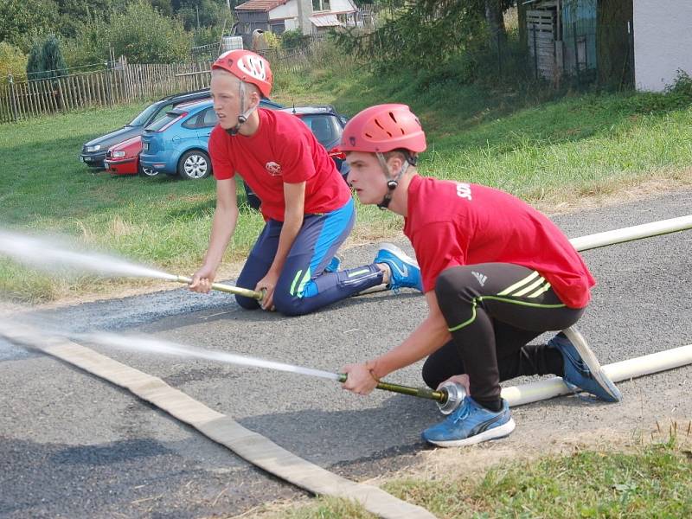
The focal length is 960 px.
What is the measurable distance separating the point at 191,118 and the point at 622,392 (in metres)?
16.9

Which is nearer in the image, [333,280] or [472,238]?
[472,238]

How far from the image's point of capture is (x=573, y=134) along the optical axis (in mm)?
18156

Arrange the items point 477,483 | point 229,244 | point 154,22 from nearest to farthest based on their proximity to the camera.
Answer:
point 477,483 → point 229,244 → point 154,22

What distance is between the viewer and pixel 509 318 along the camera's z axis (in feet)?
14.4

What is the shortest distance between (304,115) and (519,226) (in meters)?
12.4

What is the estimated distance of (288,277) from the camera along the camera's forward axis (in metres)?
6.74

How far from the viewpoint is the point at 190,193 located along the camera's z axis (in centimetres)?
1906

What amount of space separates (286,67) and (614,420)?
4168cm

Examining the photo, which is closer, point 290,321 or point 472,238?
point 472,238

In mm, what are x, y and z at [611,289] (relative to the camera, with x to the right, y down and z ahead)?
(1933, 218, 6965)

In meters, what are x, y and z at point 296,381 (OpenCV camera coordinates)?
(-0.29, 0.71, 5.54)

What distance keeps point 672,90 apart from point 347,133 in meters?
17.7

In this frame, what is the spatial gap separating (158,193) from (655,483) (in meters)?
16.8

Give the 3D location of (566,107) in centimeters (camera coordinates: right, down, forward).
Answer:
(496, -342, 2152)

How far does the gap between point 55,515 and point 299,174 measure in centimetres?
311

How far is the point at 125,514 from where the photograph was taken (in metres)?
3.97

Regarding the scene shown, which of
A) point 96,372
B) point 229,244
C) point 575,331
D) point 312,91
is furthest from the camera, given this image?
point 312,91

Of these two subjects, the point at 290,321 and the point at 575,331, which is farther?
the point at 290,321

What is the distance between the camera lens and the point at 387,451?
448cm

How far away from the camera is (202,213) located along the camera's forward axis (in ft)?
51.3

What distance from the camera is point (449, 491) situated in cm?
384

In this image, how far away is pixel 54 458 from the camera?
180 inches
